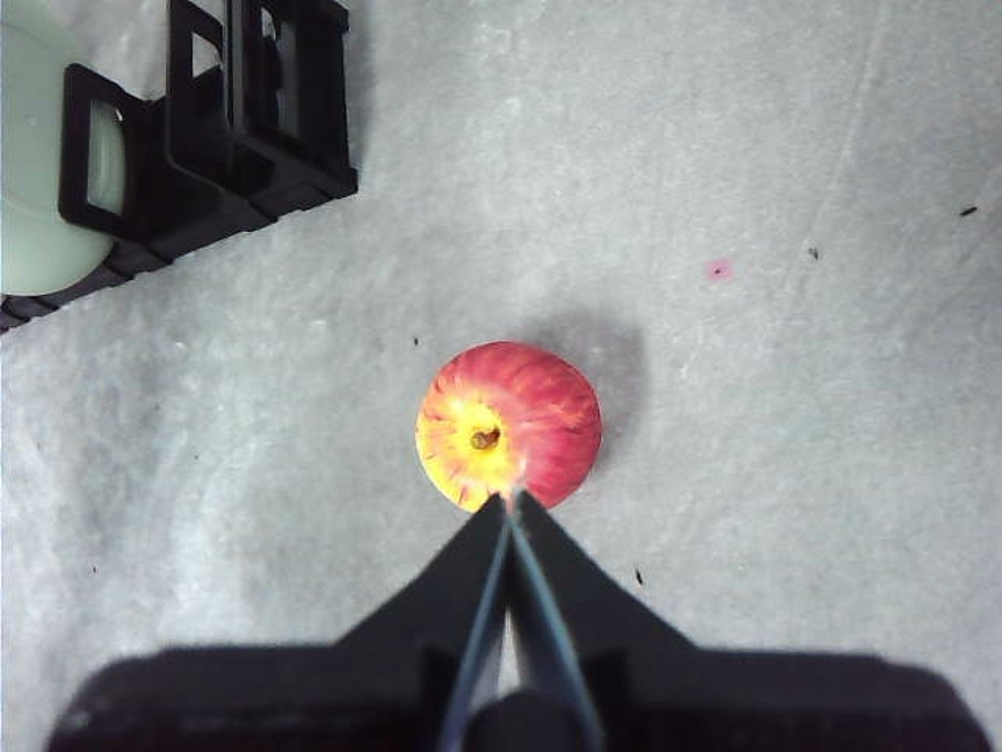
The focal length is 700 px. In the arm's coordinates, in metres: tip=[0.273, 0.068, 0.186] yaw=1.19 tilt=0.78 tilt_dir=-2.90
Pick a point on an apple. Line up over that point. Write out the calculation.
Apple: at (509, 422)
Spot straight below the gripper: (730, 533)
Gap right in the image ≈ -0.064 m
Gap up in the image ≈ 0.039 m
Image right, in the arm's axes = (cos(yaw), sin(yaw)) = (cos(1.19), sin(1.19)) = (0.372, 0.928)
Image up, in the arm's axes = (-sin(yaw), cos(yaw)) = (-0.928, 0.372)
Move = gap right × image right + gap up × image up = -0.064 × (0.372, 0.928) + 0.039 × (-0.928, 0.372) = (-0.060, -0.045) m
Goal = tip + move = (0.273, 0.068) + (-0.060, -0.045) = (0.213, 0.023) m
Length of the move = √((-0.060)² + (-0.045)²) = 0.075 m
Lined up to begin with (within 0.02 m)? 0.075 ≥ 0.02, so no
